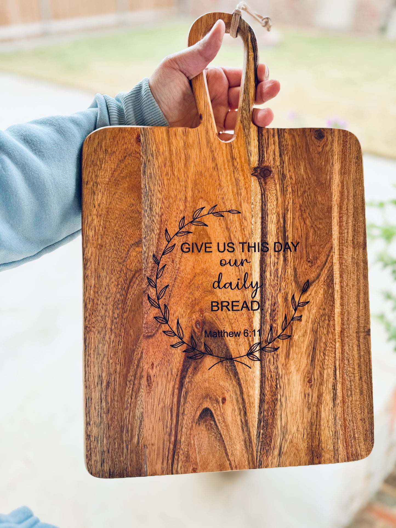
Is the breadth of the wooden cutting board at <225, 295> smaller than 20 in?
yes
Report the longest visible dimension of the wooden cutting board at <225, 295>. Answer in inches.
16.9
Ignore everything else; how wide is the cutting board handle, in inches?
2.4
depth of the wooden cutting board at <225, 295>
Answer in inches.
24.6
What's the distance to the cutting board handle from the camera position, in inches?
24.4
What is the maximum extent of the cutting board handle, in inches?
4.7
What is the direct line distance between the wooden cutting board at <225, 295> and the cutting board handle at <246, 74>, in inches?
8.2
